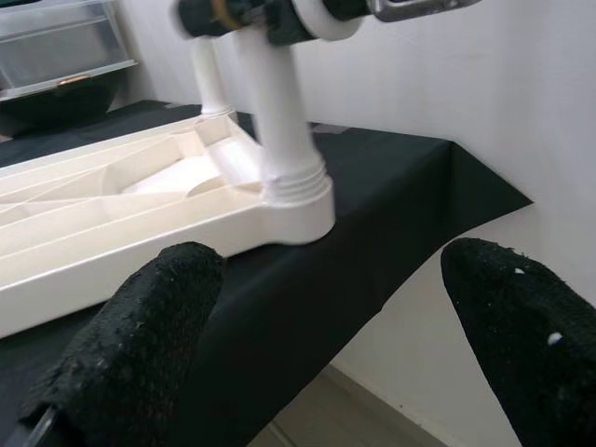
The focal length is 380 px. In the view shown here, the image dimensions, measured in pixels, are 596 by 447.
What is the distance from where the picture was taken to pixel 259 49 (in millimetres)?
257

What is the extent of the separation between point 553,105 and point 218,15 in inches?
12.03

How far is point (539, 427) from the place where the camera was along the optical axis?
0.066 metres

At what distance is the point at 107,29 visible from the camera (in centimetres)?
86.6

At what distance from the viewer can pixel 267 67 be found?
26.4 centimetres

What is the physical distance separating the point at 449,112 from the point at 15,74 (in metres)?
0.945

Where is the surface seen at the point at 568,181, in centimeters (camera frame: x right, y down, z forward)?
(26.3, -4.1, 37.2)

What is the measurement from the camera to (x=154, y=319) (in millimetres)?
66

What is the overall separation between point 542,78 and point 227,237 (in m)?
0.317

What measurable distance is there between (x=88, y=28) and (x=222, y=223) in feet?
2.676

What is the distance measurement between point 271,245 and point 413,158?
0.685 feet

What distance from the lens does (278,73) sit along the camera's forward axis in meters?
0.268

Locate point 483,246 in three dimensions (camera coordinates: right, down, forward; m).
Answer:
(0.043, 0.006, 0.089)

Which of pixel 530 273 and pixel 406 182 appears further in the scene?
pixel 406 182

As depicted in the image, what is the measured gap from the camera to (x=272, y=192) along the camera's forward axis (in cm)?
31.1

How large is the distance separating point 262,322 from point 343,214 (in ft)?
0.416

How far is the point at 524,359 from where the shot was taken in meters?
0.069

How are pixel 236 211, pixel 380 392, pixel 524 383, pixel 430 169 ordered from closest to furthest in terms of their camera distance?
pixel 524 383 → pixel 236 211 → pixel 430 169 → pixel 380 392

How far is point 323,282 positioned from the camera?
0.333 meters

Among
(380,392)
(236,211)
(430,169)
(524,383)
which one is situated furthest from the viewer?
(380,392)

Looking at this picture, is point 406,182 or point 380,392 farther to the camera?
point 380,392

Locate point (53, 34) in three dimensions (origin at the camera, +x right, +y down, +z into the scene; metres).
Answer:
(-0.548, -0.417, 0.844)

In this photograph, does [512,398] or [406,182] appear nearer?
[512,398]
